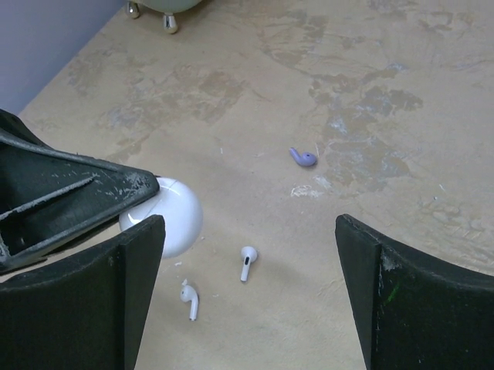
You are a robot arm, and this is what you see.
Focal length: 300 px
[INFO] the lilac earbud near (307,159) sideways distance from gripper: Right: 60 millimeters
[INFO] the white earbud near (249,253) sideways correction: Left: 1 millimeter
